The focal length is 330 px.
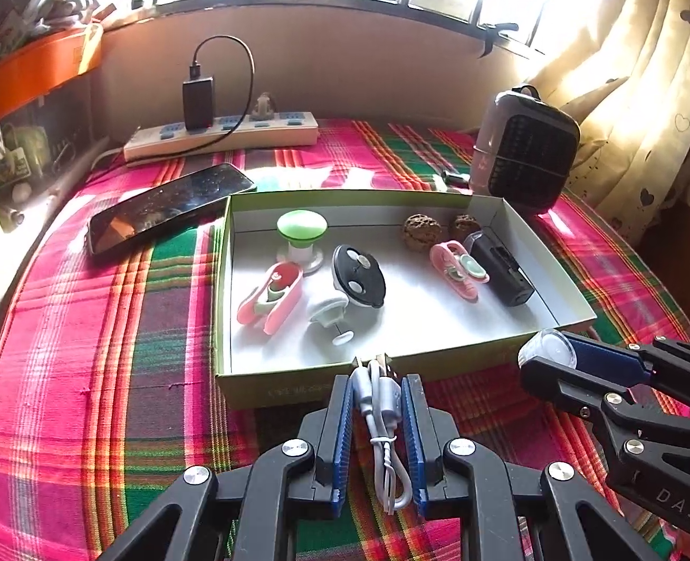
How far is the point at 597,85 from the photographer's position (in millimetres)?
388

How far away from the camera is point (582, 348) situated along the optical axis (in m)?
0.131

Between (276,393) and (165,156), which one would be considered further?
(165,156)

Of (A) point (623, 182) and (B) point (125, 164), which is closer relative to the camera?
(B) point (125, 164)

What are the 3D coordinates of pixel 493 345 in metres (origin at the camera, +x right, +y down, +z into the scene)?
(0.080, 0.035, 0.160)

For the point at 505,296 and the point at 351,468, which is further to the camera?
the point at 505,296

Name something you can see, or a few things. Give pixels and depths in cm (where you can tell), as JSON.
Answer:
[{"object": "black holder", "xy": [502, 273], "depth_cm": 22.1}, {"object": "black round case", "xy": [358, 276], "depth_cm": 20.2}, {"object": "black phone", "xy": [165, 207], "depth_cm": 24.9}, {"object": "green-topped stand", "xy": [302, 231], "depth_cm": 20.7}, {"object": "bundled white USB cable", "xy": [384, 418]}, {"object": "charger", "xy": [223, 136], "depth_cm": 34.8}]

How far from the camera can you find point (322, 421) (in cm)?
9.1

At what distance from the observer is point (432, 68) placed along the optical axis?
47.7 centimetres

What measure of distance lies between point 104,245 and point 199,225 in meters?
0.086

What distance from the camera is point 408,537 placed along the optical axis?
0.371ft

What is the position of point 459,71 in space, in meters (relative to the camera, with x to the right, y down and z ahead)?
(0.198, -0.390, 0.482)

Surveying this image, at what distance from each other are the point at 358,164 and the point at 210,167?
16.5 cm

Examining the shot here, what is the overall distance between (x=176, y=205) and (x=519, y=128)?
33.0 centimetres

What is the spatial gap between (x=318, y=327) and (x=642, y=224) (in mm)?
998

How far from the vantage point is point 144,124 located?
44.3cm

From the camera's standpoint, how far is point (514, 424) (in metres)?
0.158

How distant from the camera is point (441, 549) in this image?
108mm
